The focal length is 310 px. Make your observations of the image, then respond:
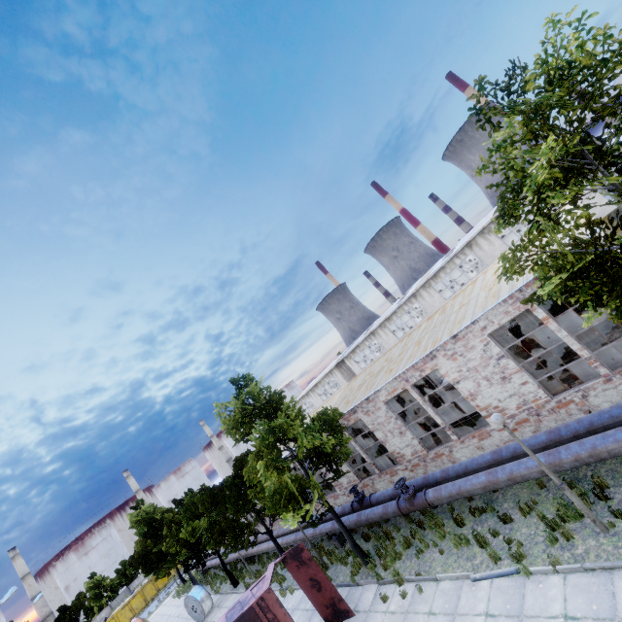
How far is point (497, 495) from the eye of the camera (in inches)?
439

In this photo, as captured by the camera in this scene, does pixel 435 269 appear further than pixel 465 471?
Yes

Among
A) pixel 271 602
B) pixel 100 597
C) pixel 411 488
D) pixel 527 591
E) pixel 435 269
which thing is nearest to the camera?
pixel 527 591

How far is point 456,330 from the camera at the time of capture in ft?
41.0

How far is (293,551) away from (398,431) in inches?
283

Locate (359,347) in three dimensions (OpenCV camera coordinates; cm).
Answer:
(677, 513, 4378)

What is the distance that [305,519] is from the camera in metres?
12.8

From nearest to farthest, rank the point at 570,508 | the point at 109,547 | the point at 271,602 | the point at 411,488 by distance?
the point at 570,508 < the point at 271,602 < the point at 411,488 < the point at 109,547

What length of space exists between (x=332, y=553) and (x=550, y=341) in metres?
16.9

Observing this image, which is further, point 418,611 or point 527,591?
point 418,611

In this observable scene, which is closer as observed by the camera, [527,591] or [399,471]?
[527,591]

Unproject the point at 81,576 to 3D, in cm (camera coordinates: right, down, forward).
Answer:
(-5183, 5993, 7012)

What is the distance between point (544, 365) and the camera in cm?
1633

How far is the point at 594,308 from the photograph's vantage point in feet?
20.0

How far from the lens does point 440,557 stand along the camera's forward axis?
10.7m

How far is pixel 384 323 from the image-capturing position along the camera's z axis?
1578 inches

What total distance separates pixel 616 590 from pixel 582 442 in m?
3.13

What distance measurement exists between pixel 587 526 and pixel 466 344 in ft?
20.3

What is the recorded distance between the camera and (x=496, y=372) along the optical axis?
39.8ft

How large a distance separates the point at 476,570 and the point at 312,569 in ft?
19.3

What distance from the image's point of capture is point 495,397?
12.5m

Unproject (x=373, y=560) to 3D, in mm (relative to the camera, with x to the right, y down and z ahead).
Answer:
(2664, 10596, 13219)

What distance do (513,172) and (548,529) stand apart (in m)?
8.95
